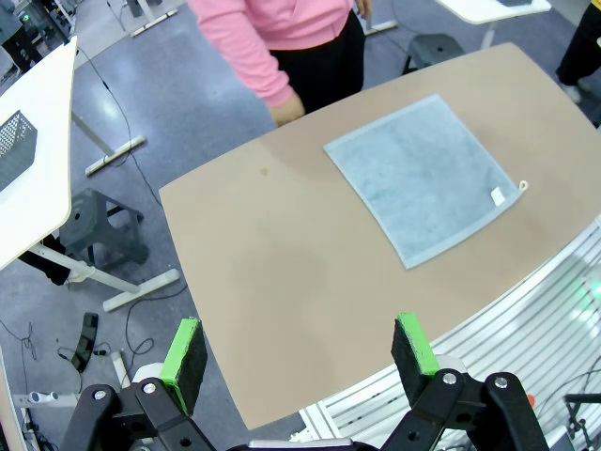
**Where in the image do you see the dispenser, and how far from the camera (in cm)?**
dispenser not found

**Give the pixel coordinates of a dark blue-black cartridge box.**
can't see any dark blue-black cartridge box

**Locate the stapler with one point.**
not in this picture

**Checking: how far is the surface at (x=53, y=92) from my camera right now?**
111 centimeters

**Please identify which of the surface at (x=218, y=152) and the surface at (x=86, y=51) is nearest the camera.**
the surface at (x=218, y=152)

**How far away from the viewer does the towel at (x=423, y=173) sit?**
73 centimeters

